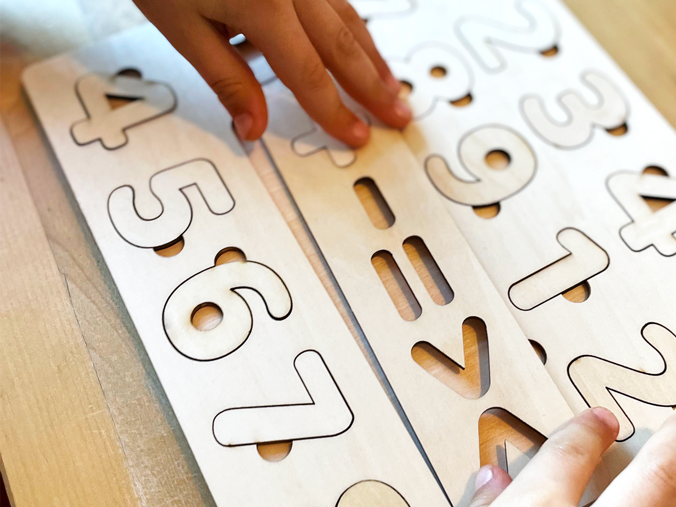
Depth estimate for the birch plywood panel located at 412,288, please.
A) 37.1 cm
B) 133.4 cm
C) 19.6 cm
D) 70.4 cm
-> A
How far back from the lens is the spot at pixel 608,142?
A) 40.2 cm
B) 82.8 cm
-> A
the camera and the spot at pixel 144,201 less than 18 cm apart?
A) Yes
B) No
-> B
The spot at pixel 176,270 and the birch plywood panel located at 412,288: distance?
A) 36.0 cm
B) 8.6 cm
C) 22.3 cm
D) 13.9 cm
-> B
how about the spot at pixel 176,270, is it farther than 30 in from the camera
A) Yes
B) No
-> B
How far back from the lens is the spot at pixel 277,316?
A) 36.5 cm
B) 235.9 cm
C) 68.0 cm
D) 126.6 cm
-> A
